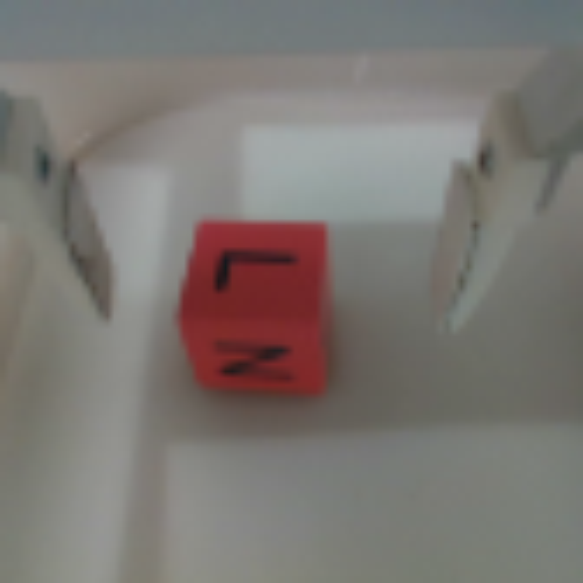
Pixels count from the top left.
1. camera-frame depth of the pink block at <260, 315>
0.165 metres, roughly.
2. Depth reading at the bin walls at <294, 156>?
Estimated at 0.250 metres.
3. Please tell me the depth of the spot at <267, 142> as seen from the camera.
0.255 metres from the camera.
